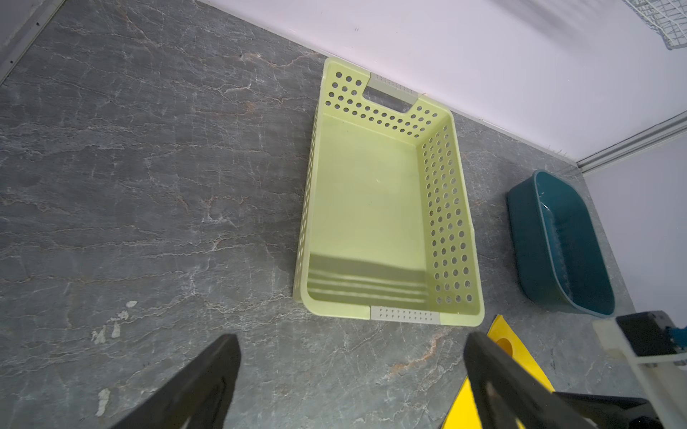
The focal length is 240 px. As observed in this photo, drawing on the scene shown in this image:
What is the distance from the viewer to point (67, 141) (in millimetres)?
242

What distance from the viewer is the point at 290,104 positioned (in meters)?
0.37

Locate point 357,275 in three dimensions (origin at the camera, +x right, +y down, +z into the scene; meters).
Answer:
(0.012, 0.078, 0.313)

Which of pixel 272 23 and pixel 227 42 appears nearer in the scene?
pixel 227 42

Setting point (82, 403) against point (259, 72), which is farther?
point (259, 72)

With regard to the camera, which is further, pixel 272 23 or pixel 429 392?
pixel 272 23

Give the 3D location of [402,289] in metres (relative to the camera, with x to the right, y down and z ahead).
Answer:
(0.074, 0.100, 0.332)

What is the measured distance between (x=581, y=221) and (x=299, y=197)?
56.6cm

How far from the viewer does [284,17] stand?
40.9 centimetres

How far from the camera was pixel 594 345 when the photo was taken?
1.501ft

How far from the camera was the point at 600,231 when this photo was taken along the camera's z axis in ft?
2.10

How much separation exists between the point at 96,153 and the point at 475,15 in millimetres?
567

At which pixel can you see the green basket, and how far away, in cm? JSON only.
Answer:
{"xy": [445, 208], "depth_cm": 34.7}

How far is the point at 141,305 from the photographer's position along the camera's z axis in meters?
0.22

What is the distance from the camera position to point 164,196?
0.26 metres

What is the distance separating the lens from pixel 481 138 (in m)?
0.55

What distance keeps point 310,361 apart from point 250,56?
404 millimetres

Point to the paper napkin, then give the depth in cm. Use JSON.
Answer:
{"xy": [462, 414], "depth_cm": 30.6}

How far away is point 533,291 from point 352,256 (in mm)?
328
